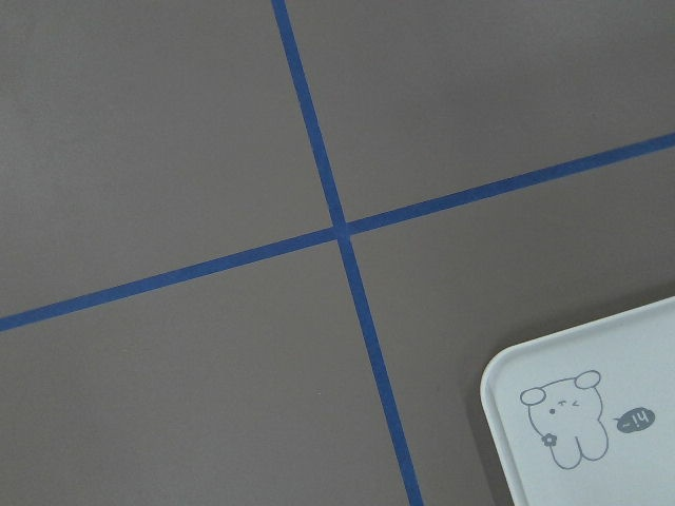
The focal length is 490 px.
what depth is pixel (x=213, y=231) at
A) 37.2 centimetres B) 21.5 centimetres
A) 37.2 centimetres
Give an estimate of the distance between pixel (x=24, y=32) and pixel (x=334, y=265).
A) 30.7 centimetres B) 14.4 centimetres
A) 30.7 centimetres
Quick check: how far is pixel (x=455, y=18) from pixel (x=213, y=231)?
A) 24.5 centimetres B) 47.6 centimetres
A) 24.5 centimetres
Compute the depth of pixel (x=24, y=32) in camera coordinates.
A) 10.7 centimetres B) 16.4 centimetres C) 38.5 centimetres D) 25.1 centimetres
C) 38.5 centimetres
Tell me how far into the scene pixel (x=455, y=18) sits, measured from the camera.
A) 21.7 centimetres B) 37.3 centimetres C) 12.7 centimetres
B) 37.3 centimetres
